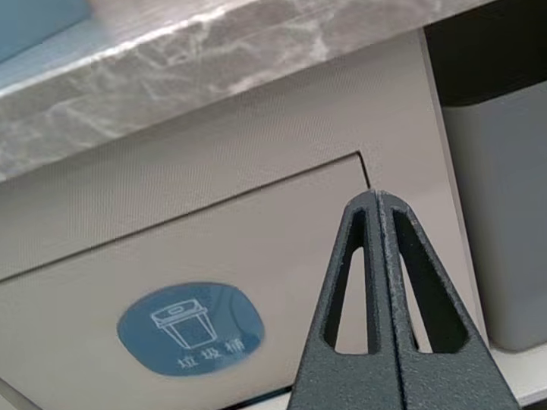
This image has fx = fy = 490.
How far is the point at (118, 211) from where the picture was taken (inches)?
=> 12.1 in.
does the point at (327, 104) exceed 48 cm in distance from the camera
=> No.
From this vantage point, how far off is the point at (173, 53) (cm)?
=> 23.4 cm.
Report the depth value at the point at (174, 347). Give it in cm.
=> 37.6 cm.
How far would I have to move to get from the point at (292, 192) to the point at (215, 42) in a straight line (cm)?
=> 11.3 cm.
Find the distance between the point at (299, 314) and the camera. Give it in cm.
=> 37.6 cm.
